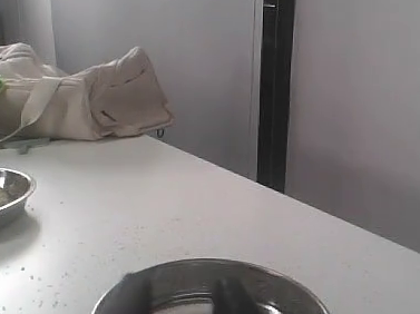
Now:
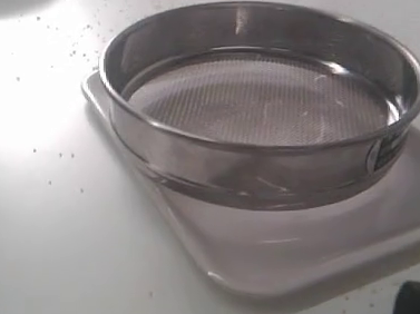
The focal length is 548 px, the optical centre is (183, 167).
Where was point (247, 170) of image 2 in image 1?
out of view
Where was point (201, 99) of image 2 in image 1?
out of view
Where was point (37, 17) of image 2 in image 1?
[21, 267]
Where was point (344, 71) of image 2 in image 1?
[278, 313]
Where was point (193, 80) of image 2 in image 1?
out of view
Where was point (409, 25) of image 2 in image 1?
[325, 256]
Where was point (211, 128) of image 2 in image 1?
out of view
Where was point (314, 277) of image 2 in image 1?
out of view
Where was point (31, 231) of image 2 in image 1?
out of view
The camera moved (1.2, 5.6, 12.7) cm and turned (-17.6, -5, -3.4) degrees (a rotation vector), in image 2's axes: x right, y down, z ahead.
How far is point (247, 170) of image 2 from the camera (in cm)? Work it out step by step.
Same point in image 1: out of view, so can't triangulate
Estimated depth ≈ 29.4 cm
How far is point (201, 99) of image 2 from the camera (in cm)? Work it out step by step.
Same point in image 1: out of view, so can't triangulate
Estimated depth ≈ 42.6 cm
